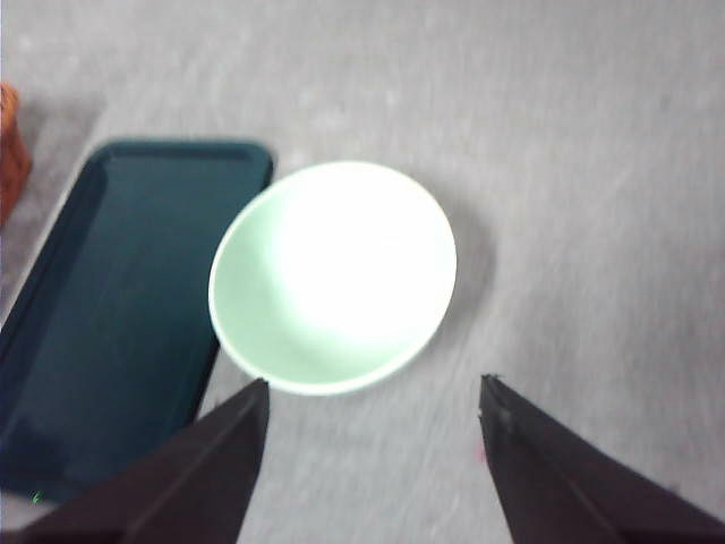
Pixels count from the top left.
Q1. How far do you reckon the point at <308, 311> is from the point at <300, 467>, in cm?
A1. 9.4

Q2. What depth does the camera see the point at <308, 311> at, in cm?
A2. 32.8

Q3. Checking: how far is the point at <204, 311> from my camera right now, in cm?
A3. 33.6

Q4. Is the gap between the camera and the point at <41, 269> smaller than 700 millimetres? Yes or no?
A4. yes

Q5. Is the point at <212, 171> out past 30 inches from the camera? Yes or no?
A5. no

